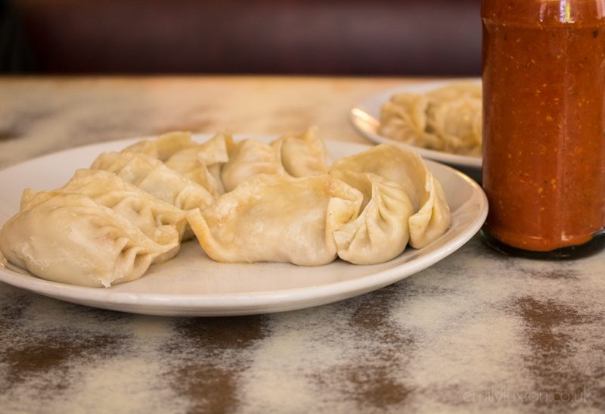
Depth comparison between the white ceramic plate at pixel (373, 116) and the dumpling on plate at pixel (277, 219): which is farther?
Looks like the white ceramic plate.

Guess how far the point at (406, 340) is from the lens. Use cm.
I'd say 63.3 centimetres.

Please report the distance between the lens and the point at (545, 238). Use cm.
69.6 centimetres or so.

From this vantage point, how far off is the point at (530, 316) (cm)?
About 65.1 centimetres.

the depth at the point at (595, 95) (cm)?
It's 68.0 centimetres away.

what's the real distance the point at (406, 340) to the white ceramic plate at pixel (373, 116)
Use cm.
It's about 32.5 centimetres.

